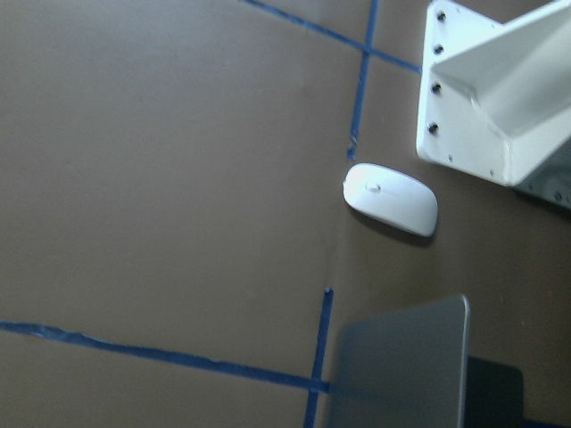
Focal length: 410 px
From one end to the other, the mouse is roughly 110 mm.
